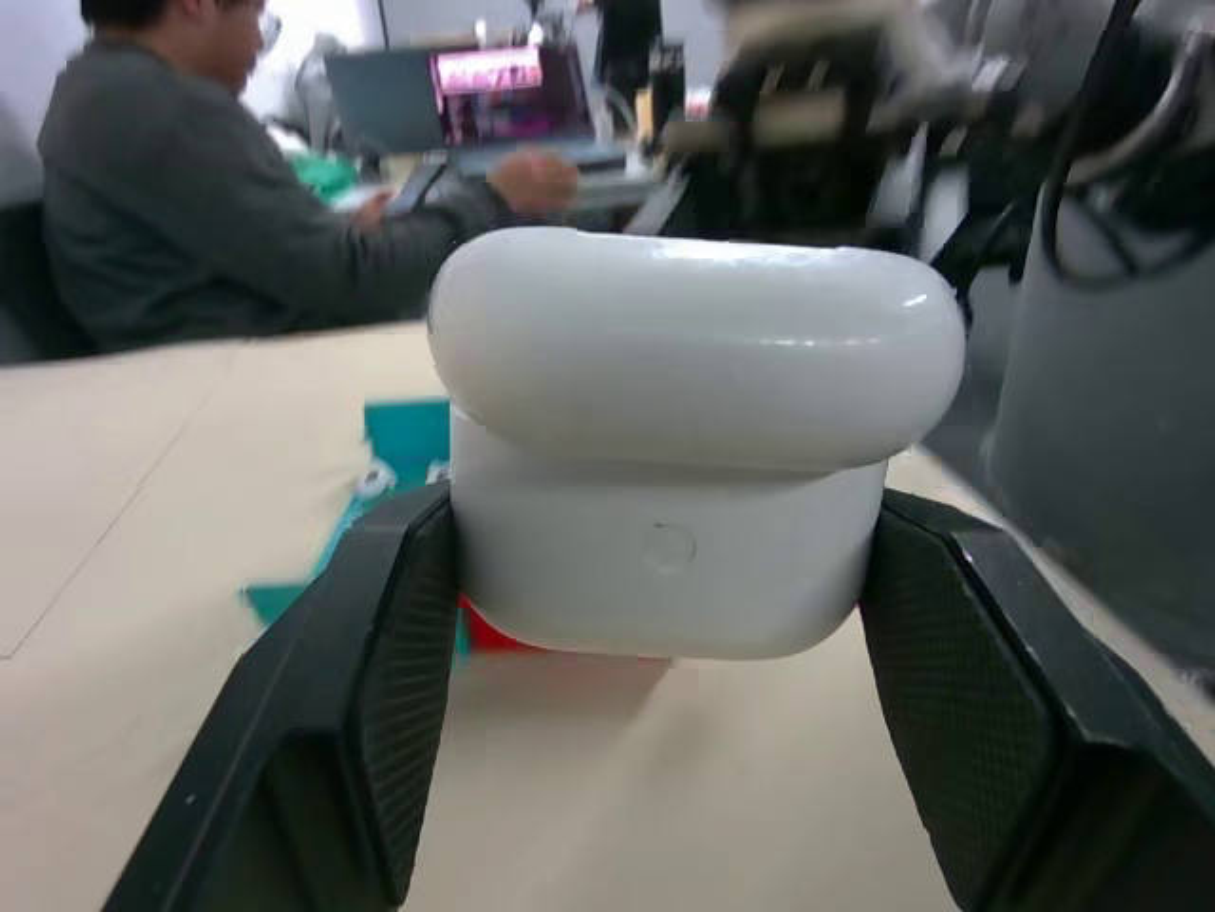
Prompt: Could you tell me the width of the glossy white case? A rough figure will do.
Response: around 0.05 m

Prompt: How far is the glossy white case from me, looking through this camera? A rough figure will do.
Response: around 0.08 m

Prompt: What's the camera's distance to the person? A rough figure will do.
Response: around 0.83 m

